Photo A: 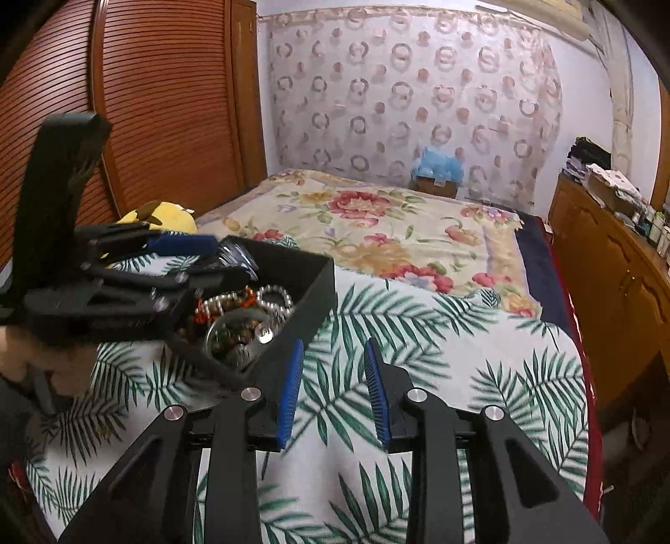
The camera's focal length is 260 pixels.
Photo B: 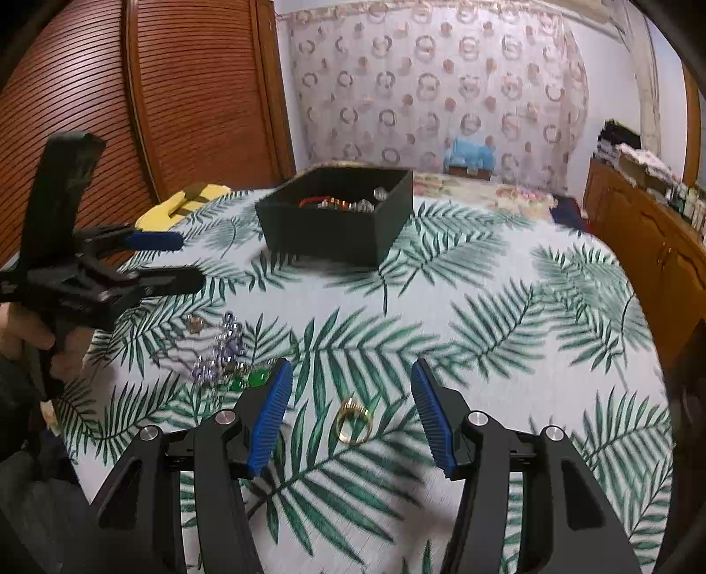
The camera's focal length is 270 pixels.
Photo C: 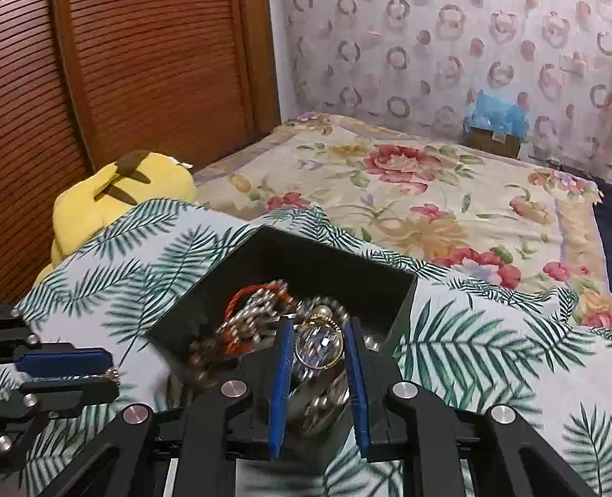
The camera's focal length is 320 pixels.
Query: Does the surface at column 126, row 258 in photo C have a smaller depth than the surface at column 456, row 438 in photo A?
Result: no
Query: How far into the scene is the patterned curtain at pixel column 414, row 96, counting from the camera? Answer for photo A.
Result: 1436mm
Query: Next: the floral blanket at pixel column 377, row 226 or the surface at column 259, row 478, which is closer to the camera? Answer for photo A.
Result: the surface at column 259, row 478
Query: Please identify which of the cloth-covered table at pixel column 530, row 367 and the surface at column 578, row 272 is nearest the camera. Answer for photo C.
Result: the cloth-covered table at pixel column 530, row 367
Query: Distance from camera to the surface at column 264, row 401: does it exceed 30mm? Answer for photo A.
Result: yes
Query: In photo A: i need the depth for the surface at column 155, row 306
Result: 93mm
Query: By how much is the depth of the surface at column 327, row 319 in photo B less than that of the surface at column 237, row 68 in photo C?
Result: 926mm
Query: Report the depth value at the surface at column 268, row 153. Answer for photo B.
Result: 1227mm
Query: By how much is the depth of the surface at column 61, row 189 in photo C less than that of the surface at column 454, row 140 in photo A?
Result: 817mm
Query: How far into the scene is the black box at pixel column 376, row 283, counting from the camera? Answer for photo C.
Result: 213mm
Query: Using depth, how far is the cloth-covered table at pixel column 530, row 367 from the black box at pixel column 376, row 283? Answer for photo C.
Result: 136mm
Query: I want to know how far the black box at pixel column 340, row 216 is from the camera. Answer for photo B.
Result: 216mm
